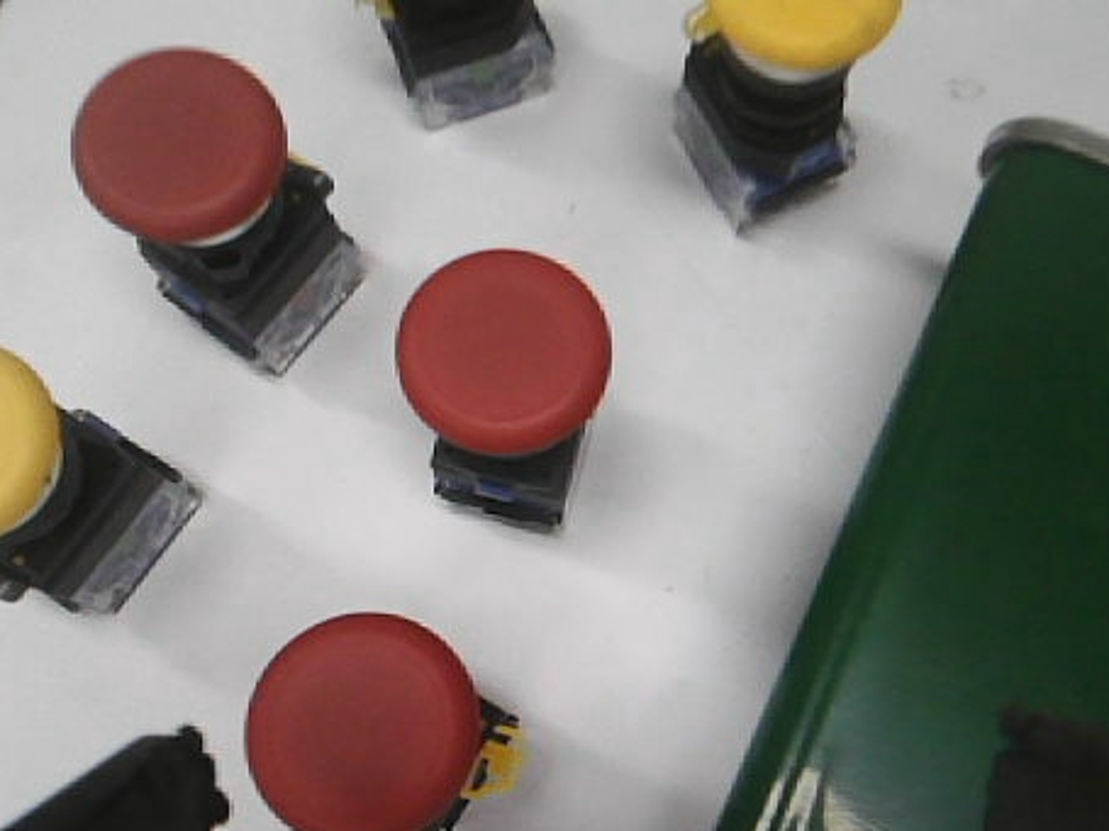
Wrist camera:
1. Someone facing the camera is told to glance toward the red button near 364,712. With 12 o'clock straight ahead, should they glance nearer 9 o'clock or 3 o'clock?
3 o'clock
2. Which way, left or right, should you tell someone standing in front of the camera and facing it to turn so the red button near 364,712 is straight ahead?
Right
